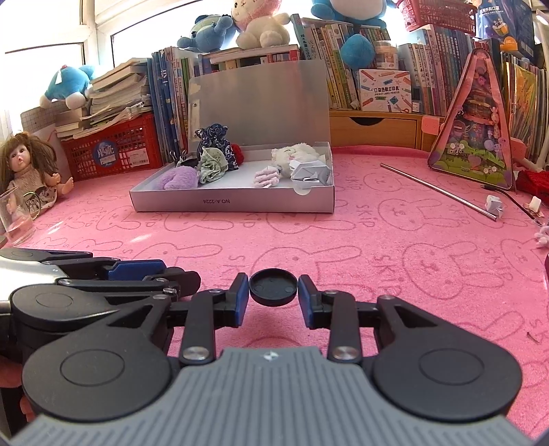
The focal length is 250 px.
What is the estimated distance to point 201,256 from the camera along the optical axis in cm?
25.2

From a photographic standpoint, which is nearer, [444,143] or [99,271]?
[99,271]

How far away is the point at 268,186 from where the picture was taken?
1.221ft

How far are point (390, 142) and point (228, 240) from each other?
429 millimetres

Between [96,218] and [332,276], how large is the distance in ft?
1.269

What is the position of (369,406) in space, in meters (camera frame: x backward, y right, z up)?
(-0.038, 0.019, -0.037)

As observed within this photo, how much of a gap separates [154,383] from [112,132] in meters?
0.714

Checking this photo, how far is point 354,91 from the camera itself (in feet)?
1.737

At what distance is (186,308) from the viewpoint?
86 mm

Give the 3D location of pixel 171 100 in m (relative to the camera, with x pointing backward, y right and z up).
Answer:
(-0.532, -0.239, 0.281)

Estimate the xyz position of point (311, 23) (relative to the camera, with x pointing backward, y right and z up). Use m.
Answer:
(-0.468, 0.093, 0.456)

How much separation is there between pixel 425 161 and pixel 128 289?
54.9 centimetres

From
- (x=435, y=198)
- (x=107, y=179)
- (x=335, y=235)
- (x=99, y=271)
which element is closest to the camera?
(x=99, y=271)

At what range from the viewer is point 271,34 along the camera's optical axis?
18.60 inches

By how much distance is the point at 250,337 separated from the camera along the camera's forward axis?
0.165 metres

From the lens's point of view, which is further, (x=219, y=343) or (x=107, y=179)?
(x=107, y=179)

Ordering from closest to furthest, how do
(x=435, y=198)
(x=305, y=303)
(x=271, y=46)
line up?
(x=305, y=303) → (x=435, y=198) → (x=271, y=46)

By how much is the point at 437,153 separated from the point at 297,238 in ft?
1.101

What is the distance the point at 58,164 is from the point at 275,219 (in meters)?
0.748

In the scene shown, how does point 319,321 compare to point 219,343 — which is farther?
point 219,343

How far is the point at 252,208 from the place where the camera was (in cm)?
32.0

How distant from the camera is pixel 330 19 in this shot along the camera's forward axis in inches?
18.11

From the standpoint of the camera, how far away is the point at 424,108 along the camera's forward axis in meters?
0.464
